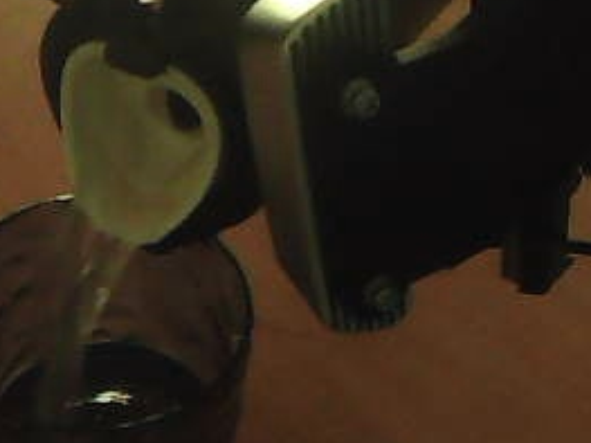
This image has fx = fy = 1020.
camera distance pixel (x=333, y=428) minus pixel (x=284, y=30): 16.1 cm
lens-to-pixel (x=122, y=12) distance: 21.5 cm
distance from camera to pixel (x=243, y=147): 22.3 cm
